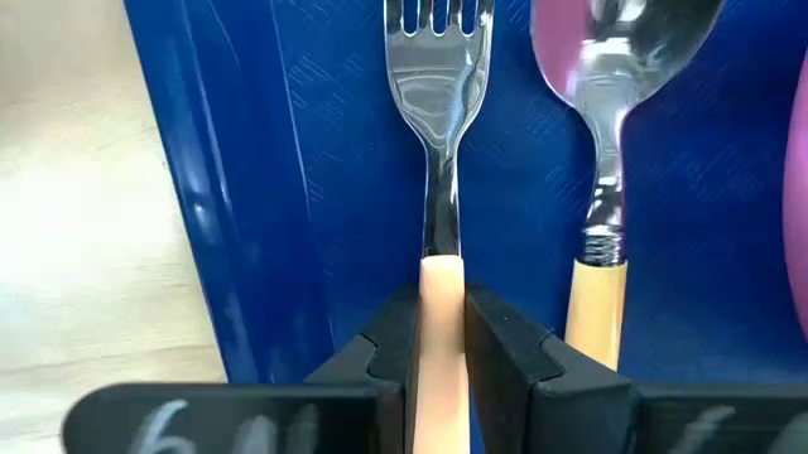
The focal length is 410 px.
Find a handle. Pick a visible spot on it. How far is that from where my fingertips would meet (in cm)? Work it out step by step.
Where the fingertips would meet: at (444, 302), depth ≈ 11.0 cm
Handle: at (599, 281), depth ≈ 10.5 cm
Forward = object depth − fingertip depth = 10.5 − 11.0 = -0.5 cm
Right of the fingertips ≈ 3.9 cm
Down from the fingertips ≈ -0.6 cm
Distance = √(forward² + right² + down²) = √((-0.5)² + 3.9² + (-0.6)²) = 4.0 cm
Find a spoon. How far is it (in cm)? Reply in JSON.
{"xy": [612, 44], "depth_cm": 8.6}
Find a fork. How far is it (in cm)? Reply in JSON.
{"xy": [438, 62], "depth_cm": 8.8}
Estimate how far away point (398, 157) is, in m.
0.102
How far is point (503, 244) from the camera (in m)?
0.111
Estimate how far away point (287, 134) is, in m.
0.097
